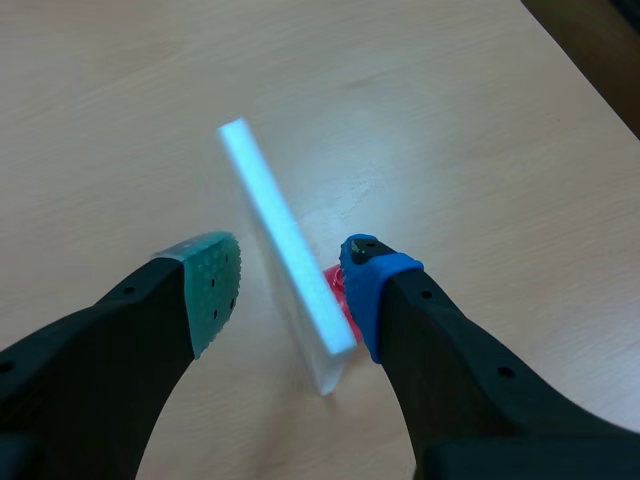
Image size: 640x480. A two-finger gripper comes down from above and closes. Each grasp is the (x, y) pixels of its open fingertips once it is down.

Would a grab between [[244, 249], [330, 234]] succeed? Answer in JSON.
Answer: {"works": true}

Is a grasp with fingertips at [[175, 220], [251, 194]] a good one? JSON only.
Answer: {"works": false, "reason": "finger_hits_object"}

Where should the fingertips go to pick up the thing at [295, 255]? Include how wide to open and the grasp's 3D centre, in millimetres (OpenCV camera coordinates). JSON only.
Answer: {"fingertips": [[247, 243], [314, 214]], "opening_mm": 36, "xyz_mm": [-22, -4, 193]}

